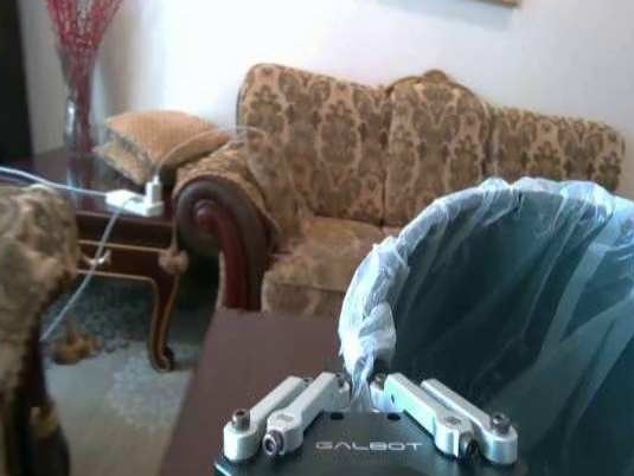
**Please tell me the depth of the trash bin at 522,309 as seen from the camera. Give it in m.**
0.24

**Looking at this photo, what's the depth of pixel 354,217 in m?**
1.94

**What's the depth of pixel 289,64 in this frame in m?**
2.15

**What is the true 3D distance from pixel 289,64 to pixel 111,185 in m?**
1.02

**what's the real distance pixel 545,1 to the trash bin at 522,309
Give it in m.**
2.46

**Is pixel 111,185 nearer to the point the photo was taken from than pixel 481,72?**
Yep.

